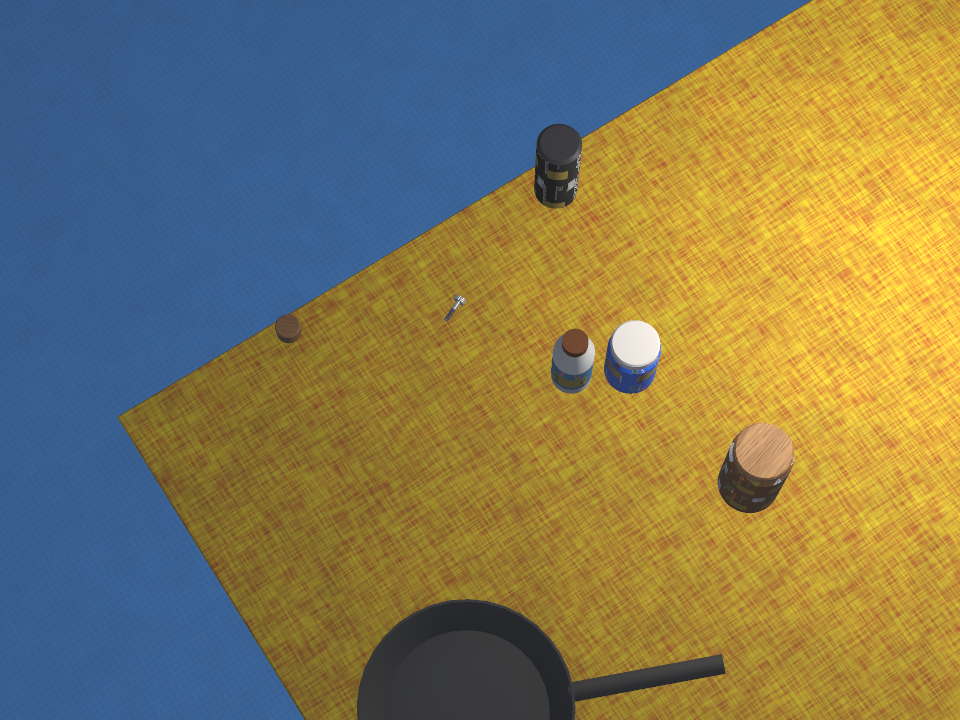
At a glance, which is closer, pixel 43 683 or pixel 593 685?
pixel 593 685

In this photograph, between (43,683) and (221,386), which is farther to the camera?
(43,683)

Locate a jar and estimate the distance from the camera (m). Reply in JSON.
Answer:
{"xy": [755, 467], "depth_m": 2.107}

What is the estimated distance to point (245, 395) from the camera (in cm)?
228.2

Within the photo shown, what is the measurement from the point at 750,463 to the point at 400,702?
1.550 ft

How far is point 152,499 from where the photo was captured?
3135 mm

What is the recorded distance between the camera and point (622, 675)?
211.9 cm

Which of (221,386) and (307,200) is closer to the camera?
(221,386)

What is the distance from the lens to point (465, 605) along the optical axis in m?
2.158

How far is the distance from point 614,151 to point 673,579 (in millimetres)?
541

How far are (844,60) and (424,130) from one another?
3.542 ft

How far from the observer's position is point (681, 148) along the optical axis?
7.825ft

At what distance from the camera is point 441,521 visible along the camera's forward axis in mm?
2231

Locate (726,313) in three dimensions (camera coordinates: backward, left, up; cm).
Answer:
(-231.4, -29.5, 5.6)

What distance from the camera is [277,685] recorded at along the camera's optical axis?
3.036 m

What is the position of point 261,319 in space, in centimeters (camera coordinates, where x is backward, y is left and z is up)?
(-323.7, 36.6, 6.8)

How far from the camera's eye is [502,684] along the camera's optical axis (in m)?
2.165

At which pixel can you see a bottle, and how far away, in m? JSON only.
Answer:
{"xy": [572, 361], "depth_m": 2.193}

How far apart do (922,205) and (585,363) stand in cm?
48.9
